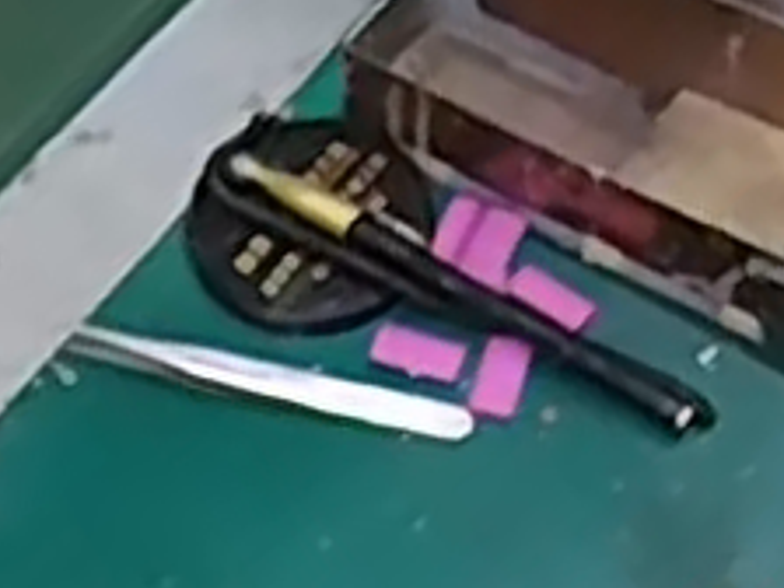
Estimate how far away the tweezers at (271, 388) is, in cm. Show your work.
Opposite edges: (71, 337), (472, 429)
Actual size across the line of sight: about 11.2 cm
Size in pixels = sqrt((472 - 71)^2 + (429 - 337)^2) = 411 px
Focal length: about 2060 px
Distance from the camera = focal length * actual size / size in pixels = 2060 * 11.2 / 411 = 56.1 cm
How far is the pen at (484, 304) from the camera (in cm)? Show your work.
Opposite edges: (213, 159), (704, 430)
Actual size across the line of sight: about 15.7 cm
Size in pixels = sqrt((704 - 213)^2 + (430 - 159)^2) = 561 px
Distance from the camera = focal length * actual size / size in pixels = 2060 * 15.7 / 561 = 57.7 cm
